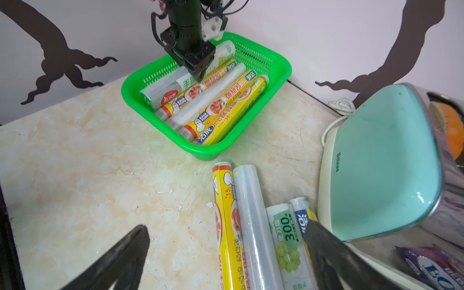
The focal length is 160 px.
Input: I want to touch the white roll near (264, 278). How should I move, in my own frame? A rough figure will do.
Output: 53 mm to the right / 174 mm down / 59 mm forward.
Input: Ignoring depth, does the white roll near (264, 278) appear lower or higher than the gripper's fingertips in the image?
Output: Lower.
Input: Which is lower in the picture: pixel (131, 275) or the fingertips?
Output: Pixel (131, 275).
